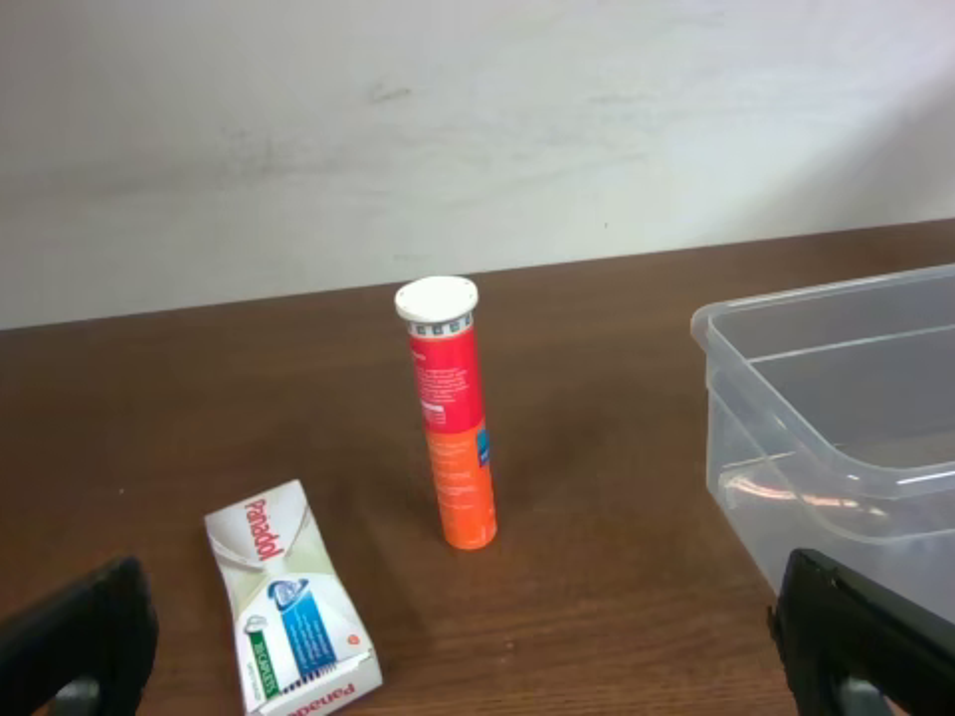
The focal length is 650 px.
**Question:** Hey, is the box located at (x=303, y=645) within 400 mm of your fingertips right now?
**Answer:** yes

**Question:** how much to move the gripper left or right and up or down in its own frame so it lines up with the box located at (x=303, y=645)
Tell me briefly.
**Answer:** Go 65 mm left and 137 mm down.

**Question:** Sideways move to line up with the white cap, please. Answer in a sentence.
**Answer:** Relative to the jaws, the side-to-side position of the white cap is 14 mm left.

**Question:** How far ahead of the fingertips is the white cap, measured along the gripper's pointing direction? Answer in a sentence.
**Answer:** The forward distance from the fingertips along the tool axis to the white cap is 180 mm.

